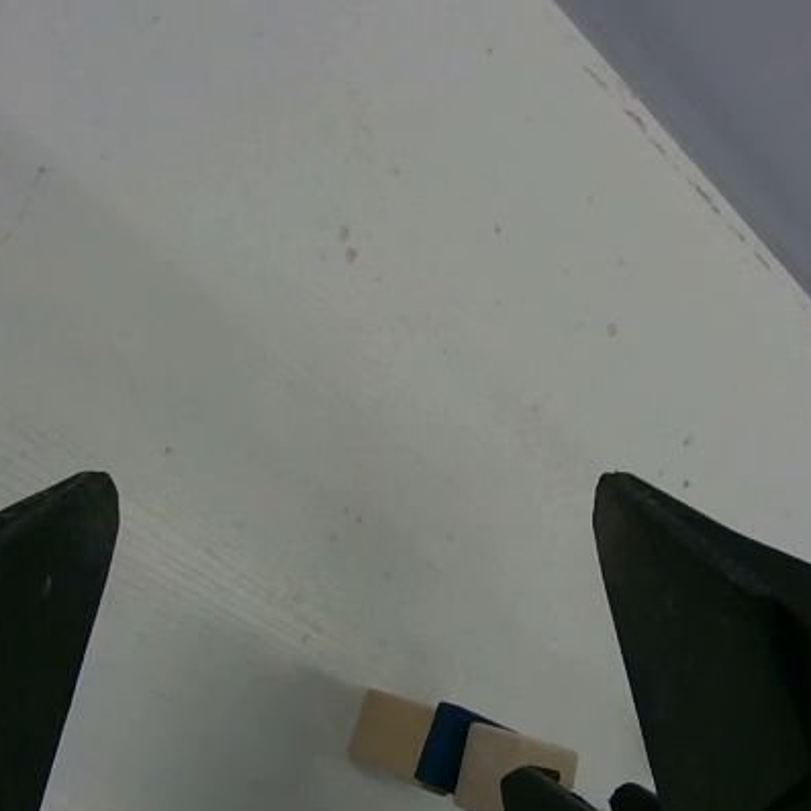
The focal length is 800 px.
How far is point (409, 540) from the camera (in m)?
0.39
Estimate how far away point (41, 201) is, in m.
0.33
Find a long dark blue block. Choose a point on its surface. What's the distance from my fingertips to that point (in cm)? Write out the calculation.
Where the fingertips would meet: at (347, 530), depth ~ 14.8 cm
Long dark blue block: at (448, 738), depth ~ 31.4 cm
Ahead = object depth - fingertip depth = 31.4 - 14.8 = 16.6 cm
Right of the fingertips ~ 3.1 cm
Down from the fingertips ~ 11.0 cm
Total distance = sqrt(ahead**2 + right**2 + down**2) = sqrt(16.6**2 + 3.1**2 + 11.0**2) = 20.2 cm
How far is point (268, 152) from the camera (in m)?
0.39
